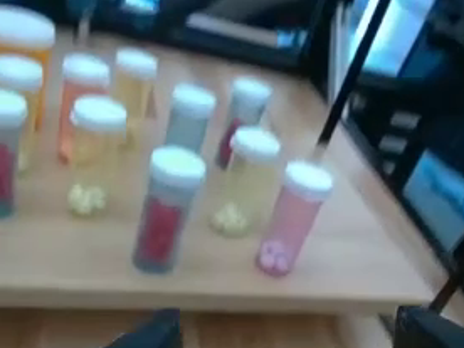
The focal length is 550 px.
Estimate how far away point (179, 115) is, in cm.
31.0
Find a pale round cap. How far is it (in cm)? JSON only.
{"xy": [10, 24], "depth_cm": 30.8}
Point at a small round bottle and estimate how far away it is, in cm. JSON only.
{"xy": [96, 121], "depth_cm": 26.0}
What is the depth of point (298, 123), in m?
0.622
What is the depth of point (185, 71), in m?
0.652
